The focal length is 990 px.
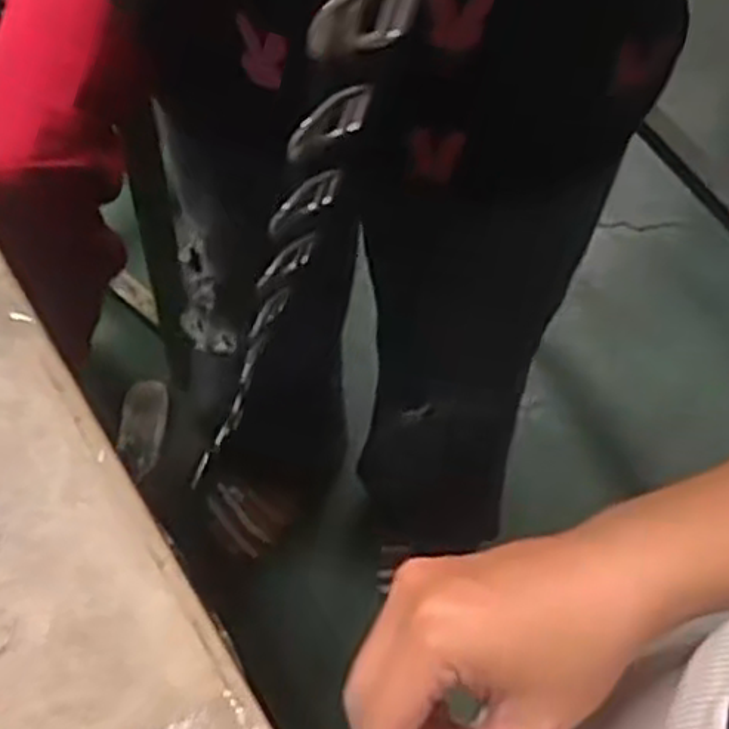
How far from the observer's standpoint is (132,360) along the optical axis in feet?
4.702

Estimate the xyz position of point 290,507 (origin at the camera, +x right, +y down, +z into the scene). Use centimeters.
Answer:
(-9.3, 17.4, 124.9)

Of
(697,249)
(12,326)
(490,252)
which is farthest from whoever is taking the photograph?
(697,249)

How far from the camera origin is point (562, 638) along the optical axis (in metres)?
0.340

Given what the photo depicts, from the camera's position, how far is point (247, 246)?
765mm

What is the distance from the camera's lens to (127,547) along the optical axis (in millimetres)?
486

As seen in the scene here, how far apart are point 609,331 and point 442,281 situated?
2.662ft

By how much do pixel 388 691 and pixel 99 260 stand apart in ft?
2.093

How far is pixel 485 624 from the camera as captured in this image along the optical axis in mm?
332

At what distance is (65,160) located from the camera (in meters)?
0.730

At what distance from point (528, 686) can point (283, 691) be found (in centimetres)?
99.8

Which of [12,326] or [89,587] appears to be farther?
[12,326]

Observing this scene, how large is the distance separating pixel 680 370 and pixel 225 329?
3.067 ft

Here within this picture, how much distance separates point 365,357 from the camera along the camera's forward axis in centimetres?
128.2

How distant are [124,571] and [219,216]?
1.104ft

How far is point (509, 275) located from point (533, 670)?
0.440 metres

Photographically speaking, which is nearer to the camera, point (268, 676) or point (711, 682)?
point (711, 682)

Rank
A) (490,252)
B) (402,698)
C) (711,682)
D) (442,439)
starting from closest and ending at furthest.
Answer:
1. (711,682)
2. (402,698)
3. (490,252)
4. (442,439)

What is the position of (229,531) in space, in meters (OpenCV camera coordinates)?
(-0.170, 0.206, 1.263)

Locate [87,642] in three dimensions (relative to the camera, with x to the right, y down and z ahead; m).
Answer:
(-0.128, 0.127, 0.466)

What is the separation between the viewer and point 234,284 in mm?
794

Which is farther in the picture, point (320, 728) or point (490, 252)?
point (320, 728)

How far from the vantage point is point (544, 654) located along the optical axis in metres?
0.336
